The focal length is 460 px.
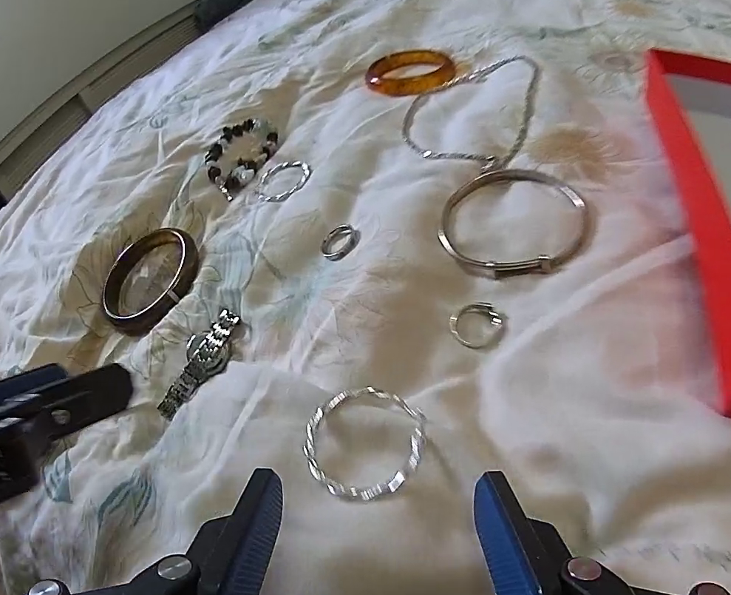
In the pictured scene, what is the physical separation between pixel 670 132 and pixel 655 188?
0.105ft

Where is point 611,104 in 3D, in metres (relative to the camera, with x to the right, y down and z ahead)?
(0.156, -0.131, 0.246)

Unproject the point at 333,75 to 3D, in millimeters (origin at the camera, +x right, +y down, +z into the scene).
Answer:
(-29, -202, 377)

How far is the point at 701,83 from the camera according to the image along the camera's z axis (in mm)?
195

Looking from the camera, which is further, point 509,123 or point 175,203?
point 175,203

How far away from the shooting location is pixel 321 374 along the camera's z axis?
17.5 cm

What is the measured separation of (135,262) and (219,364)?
13.1 centimetres

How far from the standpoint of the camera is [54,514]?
162mm

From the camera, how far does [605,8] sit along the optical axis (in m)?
0.391

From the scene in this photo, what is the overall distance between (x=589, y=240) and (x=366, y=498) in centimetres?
14.4

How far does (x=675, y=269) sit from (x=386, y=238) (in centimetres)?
13.3

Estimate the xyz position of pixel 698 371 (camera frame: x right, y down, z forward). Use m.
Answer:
(0.118, 0.022, 0.129)

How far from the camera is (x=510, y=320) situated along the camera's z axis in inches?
6.93

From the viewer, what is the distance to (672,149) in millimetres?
172

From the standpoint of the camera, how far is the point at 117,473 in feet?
0.578

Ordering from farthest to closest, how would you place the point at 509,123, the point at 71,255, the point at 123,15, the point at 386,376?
the point at 123,15, the point at 71,255, the point at 509,123, the point at 386,376

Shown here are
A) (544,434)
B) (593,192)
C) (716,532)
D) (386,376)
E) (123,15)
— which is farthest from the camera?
(123,15)

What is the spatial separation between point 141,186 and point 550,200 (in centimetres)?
29.9

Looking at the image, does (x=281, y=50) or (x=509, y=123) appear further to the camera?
(x=281, y=50)

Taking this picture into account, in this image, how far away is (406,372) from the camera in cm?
17.5

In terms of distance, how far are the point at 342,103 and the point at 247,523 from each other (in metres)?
0.330

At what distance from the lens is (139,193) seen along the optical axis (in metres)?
0.322
